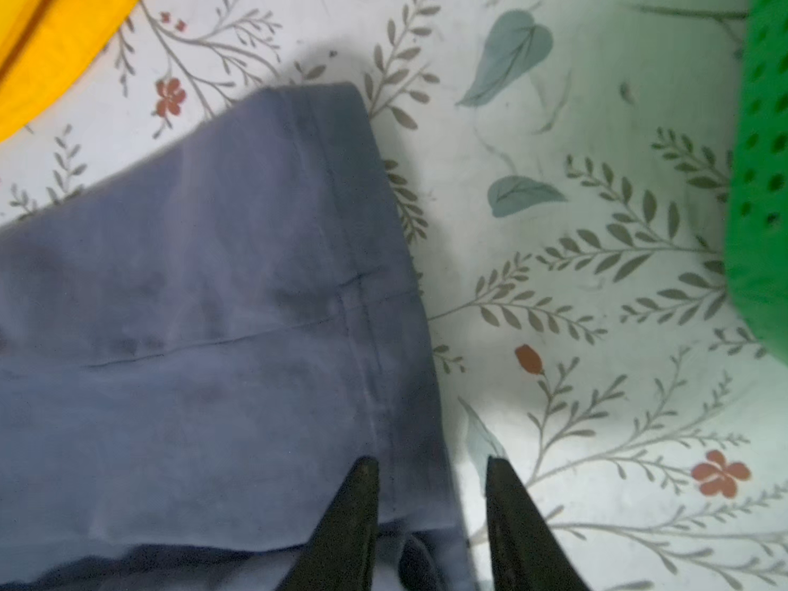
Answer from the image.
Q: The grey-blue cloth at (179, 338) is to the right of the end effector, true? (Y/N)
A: N
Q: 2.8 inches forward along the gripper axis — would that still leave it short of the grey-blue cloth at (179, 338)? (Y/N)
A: N
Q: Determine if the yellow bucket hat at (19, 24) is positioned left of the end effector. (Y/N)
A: Y
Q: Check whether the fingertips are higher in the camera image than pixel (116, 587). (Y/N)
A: Y.
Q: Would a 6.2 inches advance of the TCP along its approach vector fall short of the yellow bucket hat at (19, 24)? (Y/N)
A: N
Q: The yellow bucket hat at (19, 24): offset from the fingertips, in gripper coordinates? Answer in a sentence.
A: The gripper should go 5.7 inches left, 4.2 inches up and 3.3 inches forward.
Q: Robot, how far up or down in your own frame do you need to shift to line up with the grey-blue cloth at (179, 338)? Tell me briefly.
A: Just 0.8 inches up.
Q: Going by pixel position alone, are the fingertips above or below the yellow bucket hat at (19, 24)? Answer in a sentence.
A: The fingertips appear below the yellow bucket hat at (19, 24) in the picture.
